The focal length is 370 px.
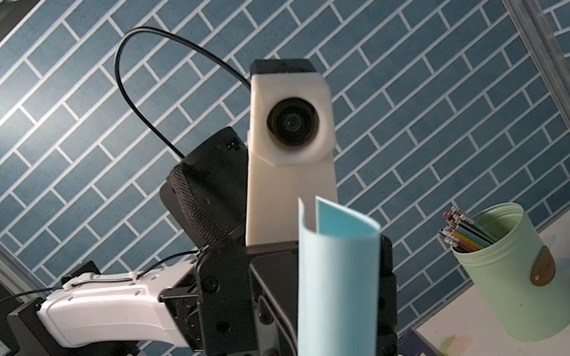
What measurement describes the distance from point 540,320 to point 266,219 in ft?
1.544

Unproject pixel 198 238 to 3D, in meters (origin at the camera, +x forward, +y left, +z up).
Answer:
(0.271, 0.060, -0.042)

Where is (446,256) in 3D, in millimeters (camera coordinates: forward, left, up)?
(716, -337, -153)

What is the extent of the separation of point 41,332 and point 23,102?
0.454 m

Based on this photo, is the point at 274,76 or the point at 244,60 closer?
the point at 274,76

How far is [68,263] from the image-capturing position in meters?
0.736

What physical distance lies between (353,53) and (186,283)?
51.9 cm

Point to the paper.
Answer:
(337,325)

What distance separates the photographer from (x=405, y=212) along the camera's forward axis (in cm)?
70.8

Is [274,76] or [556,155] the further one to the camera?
[556,155]

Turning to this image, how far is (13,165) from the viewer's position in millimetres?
720

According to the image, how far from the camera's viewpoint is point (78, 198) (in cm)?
72.2

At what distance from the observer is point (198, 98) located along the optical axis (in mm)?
695

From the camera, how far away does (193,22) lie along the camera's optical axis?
68.2 centimetres

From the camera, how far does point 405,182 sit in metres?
0.702

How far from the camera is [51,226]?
73.0 centimetres

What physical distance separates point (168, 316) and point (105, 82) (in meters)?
0.498
